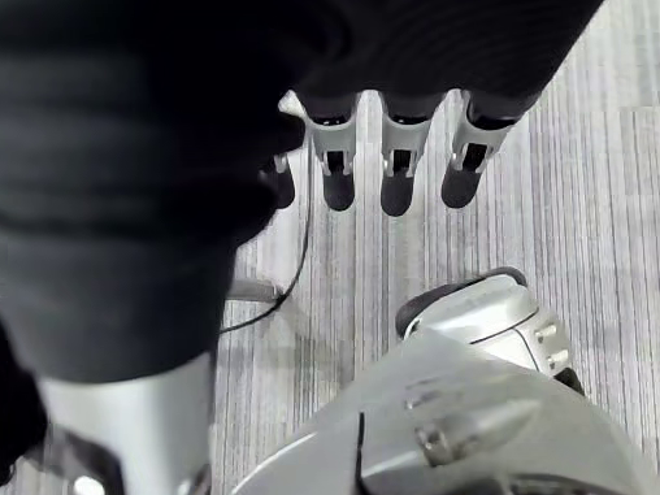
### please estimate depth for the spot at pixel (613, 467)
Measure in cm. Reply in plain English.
The distance from the camera to the spot at pixel (613, 467) is 8.2 cm.

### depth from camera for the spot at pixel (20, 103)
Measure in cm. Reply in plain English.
In camera coordinates, the spot at pixel (20, 103) has a depth of 4.5 cm.

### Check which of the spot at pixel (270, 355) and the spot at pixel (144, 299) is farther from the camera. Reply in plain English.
Checking the spot at pixel (270, 355) against the spot at pixel (144, 299), the farther from the camera turns out to be the spot at pixel (270, 355).

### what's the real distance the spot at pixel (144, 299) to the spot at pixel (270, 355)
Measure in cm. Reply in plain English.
The direct distance between the spot at pixel (144, 299) and the spot at pixel (270, 355) works out to 59.3 cm.

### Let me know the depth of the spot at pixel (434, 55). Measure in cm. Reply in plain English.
In this image, the depth of the spot at pixel (434, 55) is roughly 8.7 cm.

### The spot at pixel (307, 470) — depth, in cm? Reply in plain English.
The estimated depth of the spot at pixel (307, 470) from the camera is 10.5 cm.

